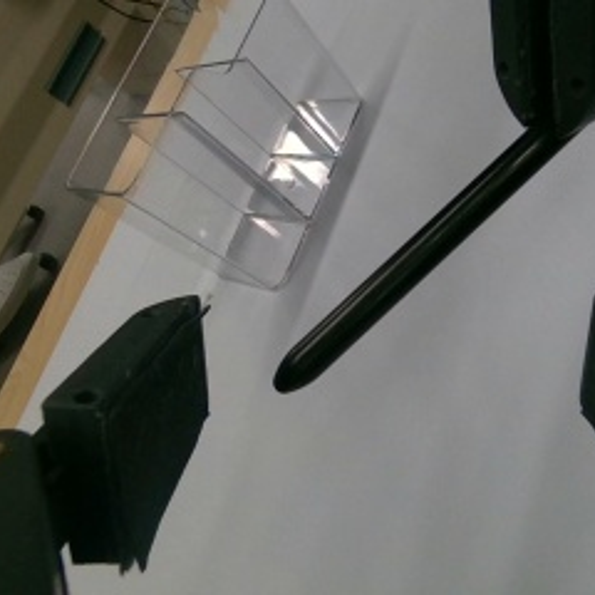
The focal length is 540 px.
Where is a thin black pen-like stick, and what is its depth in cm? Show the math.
Location: (519, 162)
Edges: (277, 388), (552, 131)
Size in the image = √((552 − 277)² + (388 − 131)²) = 376 px
Actual size ≈ 7.2 cm
Distance from the camera = focal length × actual size ÷ size in the image = 540 × 7.2 ÷ 376 = 10.3 cm
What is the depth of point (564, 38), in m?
0.088
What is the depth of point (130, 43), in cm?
155.6
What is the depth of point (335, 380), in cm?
24.9
